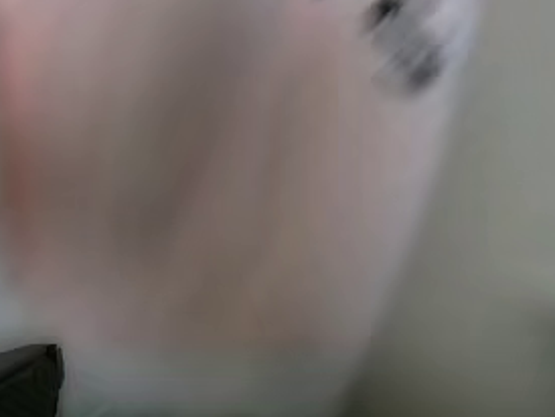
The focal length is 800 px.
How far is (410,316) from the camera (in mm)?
110

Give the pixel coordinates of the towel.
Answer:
(181,122)

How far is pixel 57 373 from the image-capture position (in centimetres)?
9.1

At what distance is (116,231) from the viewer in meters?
0.101

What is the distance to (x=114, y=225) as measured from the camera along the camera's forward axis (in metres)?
0.101

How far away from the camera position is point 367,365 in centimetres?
10.8

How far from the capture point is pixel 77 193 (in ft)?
0.338
